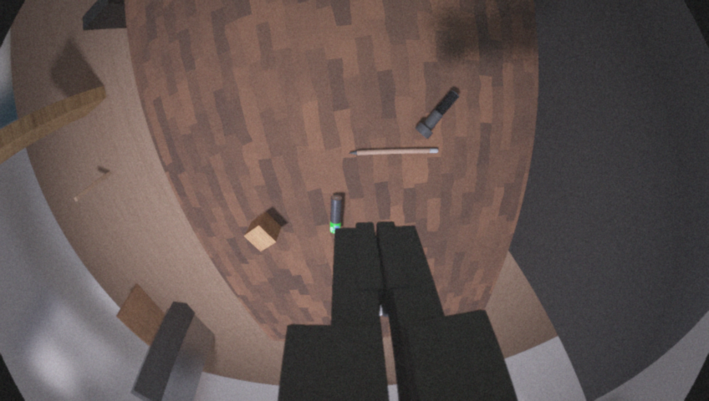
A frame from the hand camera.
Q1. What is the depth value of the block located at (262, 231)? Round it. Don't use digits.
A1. Thirty-seven centimetres.

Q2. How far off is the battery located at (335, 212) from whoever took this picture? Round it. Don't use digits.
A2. Thirty-eight centimetres.

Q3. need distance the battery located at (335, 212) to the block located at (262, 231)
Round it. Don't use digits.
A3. Twelve centimetres.

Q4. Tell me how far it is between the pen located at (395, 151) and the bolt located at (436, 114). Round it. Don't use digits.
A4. Eight centimetres.

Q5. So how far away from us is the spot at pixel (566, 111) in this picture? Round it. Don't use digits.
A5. Forty-two centimetres.

